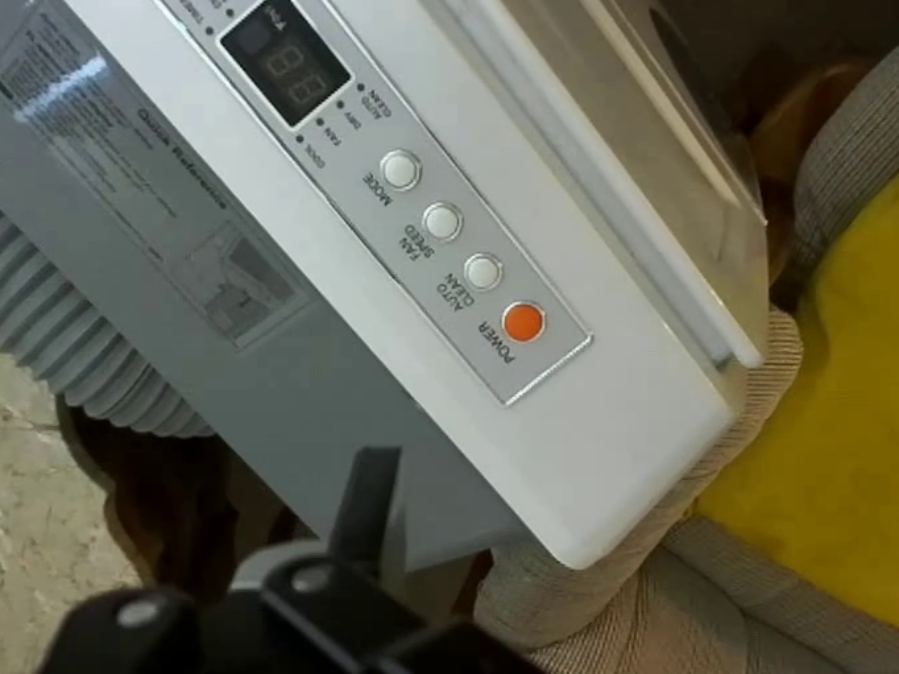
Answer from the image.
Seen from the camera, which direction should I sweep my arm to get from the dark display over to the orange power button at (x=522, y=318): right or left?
Right
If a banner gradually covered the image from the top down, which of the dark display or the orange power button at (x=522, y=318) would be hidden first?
The dark display
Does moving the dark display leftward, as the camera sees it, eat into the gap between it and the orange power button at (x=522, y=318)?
No
